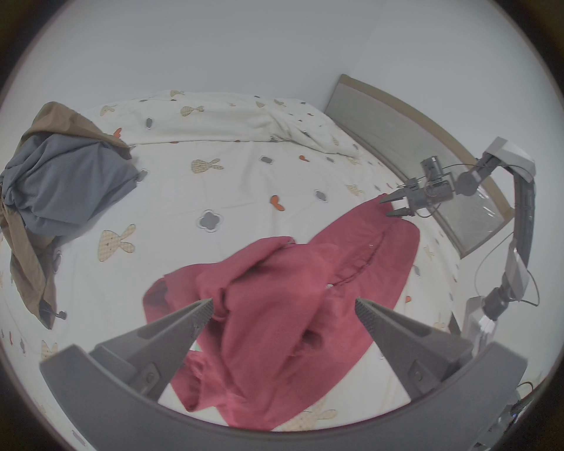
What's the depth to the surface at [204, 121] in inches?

16.0

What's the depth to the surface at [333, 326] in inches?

6.2

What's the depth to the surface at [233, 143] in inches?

17.7

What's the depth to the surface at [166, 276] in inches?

6.1

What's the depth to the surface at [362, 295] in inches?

9.5

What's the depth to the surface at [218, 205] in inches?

11.3

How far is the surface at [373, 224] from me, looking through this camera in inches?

15.0

